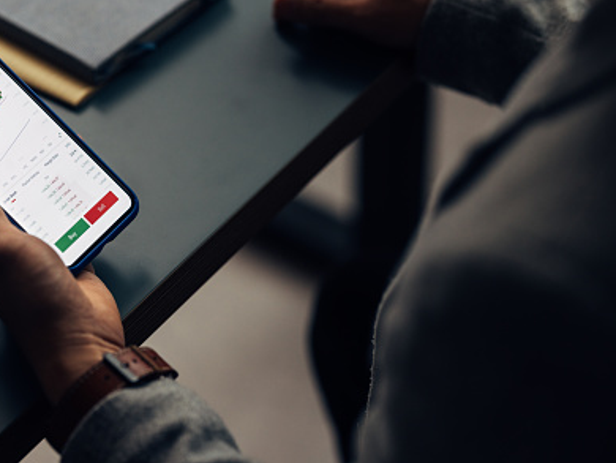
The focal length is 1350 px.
How much deeper does the smartphone seen at (5,139) sit in the image than the spot at pixel (476,163)? Measure in inches.
Answer: 6.6 in
Estimate the real-world distance between the wristwatch seen at (103,386) and the spot at pixel (348,35). Measure in inches.
Answer: 13.2 in
is the wristwatch behind the spot at pixel (482,37) depth-wise
(Y/N)
Answer: N
Camera distance of the spot at pixel (108,78)? Measure in inches.
Answer: 33.4 in
Not the pixel distance, the real one: how far is the smartphone seen at (5,139) from the spot at pixel (108,78)? Measure in inches.
Answer: 4.9 in
Tell me the distance between the camera and the spot at pixel (348,35). Measure in inches.
Answer: 35.6 in
